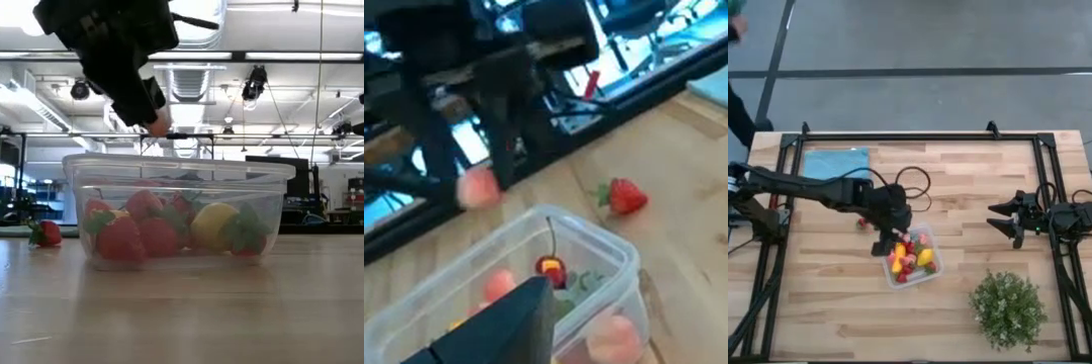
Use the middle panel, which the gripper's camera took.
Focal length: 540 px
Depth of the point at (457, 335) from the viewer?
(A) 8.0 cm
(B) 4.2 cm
A
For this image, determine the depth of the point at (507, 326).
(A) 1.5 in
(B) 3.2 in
B
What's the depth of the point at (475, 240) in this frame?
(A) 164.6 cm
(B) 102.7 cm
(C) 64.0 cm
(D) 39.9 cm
C
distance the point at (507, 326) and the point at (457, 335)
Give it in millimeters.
7 mm
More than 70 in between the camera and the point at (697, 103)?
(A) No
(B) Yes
A
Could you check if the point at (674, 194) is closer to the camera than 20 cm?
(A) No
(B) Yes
A
